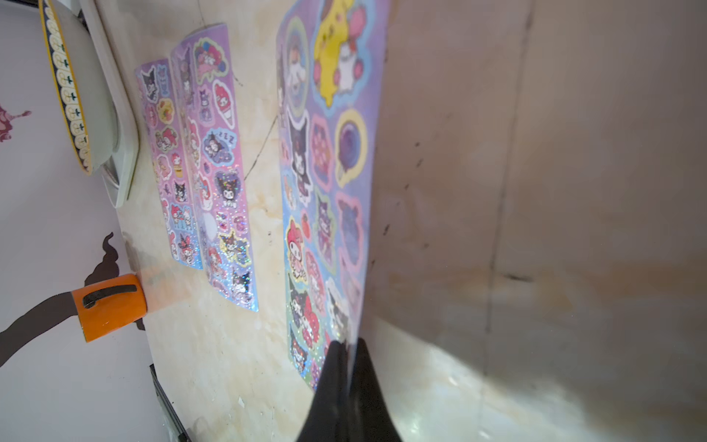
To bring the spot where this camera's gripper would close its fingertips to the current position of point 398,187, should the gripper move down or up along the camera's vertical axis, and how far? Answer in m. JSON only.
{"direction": "up", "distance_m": 0.059}

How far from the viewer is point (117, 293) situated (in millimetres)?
424

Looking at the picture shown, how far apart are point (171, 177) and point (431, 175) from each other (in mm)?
242

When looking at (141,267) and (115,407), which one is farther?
(115,407)

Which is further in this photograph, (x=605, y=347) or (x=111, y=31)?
(x=111, y=31)

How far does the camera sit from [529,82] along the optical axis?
0.060m

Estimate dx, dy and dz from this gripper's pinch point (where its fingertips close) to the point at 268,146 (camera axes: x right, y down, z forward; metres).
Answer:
(-0.041, -0.083, 0.036)

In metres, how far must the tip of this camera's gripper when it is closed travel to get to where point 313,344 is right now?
0.049

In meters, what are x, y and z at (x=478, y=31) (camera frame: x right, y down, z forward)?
(0.035, -0.044, 0.064)

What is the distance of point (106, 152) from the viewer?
0.331 metres

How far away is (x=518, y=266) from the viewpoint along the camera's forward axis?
69mm

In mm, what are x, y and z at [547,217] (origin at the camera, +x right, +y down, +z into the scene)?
(52, 1, 63)

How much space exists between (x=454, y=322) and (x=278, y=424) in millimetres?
187

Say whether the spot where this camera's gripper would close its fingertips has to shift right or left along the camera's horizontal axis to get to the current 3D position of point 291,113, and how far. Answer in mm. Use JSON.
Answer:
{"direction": "left", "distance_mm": 25}

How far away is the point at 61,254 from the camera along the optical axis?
47.9 cm

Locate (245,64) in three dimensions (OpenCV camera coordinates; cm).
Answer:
(-5.2, -7.3, 13.0)

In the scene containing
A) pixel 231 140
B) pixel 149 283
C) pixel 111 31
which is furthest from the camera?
pixel 149 283

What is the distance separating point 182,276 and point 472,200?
12.39 inches

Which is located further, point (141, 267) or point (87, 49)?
point (141, 267)

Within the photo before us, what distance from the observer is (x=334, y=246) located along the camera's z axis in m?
0.108

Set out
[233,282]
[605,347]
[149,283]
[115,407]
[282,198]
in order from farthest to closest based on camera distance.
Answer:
[115,407] → [149,283] → [233,282] → [282,198] → [605,347]

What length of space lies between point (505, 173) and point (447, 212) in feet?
0.062

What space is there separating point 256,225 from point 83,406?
743 mm

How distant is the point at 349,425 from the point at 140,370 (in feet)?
2.640

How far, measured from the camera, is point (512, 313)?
0.073 metres

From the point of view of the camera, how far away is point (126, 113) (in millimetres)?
275

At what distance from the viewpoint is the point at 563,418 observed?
70 millimetres
